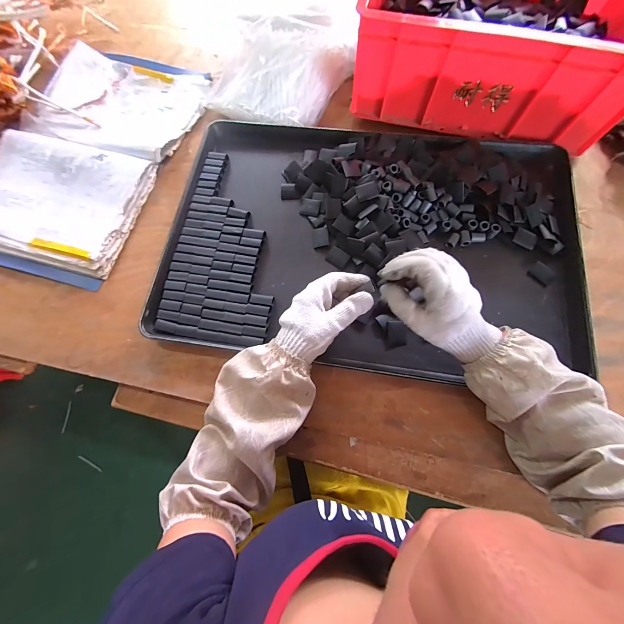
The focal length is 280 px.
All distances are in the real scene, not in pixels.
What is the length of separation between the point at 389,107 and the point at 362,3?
0.439ft

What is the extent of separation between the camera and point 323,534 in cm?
25.2

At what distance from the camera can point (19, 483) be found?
1.106m

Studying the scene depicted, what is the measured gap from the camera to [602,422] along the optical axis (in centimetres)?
28.4

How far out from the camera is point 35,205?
1.576 feet

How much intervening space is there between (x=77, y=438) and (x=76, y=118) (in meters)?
1.150

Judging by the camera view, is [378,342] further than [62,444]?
No

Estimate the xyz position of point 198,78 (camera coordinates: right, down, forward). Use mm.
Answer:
(-223, -459, 559)

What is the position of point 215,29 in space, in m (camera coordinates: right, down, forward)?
(-0.215, -0.628, 0.631)

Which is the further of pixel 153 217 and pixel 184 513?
pixel 153 217

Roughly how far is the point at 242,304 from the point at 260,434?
0.179 meters

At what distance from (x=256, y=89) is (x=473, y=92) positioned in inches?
14.02

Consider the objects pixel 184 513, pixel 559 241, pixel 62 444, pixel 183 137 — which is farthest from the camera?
pixel 62 444

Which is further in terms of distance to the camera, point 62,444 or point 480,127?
point 62,444

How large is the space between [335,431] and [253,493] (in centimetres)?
12.0

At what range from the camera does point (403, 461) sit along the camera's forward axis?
14.32 inches

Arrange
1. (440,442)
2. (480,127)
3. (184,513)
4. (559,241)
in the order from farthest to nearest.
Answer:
(480,127) → (559,241) → (440,442) → (184,513)

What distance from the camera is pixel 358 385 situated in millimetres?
373

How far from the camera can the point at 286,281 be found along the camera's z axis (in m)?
0.431

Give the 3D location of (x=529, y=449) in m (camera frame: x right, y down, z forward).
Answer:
(0.236, 0.150, 0.309)

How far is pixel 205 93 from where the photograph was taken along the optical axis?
546mm

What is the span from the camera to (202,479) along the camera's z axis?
1.017 ft

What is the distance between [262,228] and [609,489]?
1.658ft
